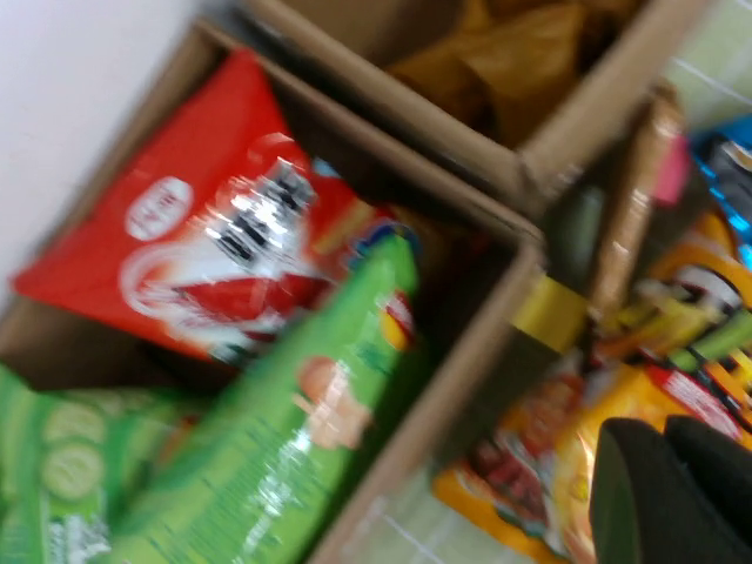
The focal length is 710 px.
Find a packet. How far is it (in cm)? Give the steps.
Position in the image: (247, 492)
Endpoints: (233, 386), (345, 476)
Size in pixels = √((345 - 233)² + (476 - 386)²) = 144 px
Actual size ≈ 7.0 cm
Distance = focal length × actual size / size in pixels = 710 × 7.0 / 144 = 34.5 cm
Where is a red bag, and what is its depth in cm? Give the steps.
Position in the image: (217, 237)
Endpoints: (128, 167), (287, 320)
Size in pixels = √((287 - 128)² + (320 - 167)²) = 221 px
Actual size ≈ 10.6 cm
Distance = focal length × actual size / size in pixels = 710 × 10.6 / 221 = 34.1 cm
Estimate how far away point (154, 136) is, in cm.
34.6
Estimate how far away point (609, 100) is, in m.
0.30
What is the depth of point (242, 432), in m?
0.32
